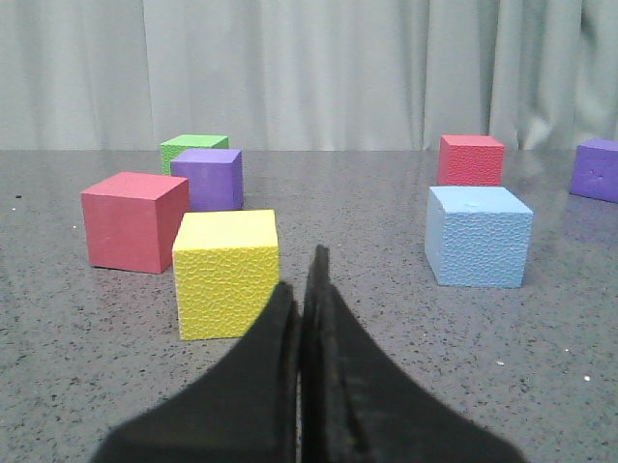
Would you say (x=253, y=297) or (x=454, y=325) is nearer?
(x=253, y=297)

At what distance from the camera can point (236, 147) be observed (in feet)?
2.570

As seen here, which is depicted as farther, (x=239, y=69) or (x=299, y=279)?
(x=239, y=69)

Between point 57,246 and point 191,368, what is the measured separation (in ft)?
0.735

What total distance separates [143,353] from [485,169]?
42.4 centimetres

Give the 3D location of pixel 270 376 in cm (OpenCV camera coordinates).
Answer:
(-0.6, 2.1, 7.1)

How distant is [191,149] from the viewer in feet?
1.649

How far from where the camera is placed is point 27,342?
11.30 inches

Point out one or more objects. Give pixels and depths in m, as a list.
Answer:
- red cube (133, 219): 0.354 m
- yellow cube (227, 273): 0.275 m

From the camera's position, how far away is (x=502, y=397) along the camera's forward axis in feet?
0.806

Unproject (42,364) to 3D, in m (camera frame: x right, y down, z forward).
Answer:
(-0.147, 0.073, 0.268)

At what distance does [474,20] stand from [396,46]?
12.2 cm

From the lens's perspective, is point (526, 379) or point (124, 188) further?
point (124, 188)

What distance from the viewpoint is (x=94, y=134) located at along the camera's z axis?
0.771 m

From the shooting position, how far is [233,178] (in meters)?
0.467

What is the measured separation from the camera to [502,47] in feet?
2.402

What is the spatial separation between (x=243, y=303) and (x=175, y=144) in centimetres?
30.7

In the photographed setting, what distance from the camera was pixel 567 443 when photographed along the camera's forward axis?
21.9cm
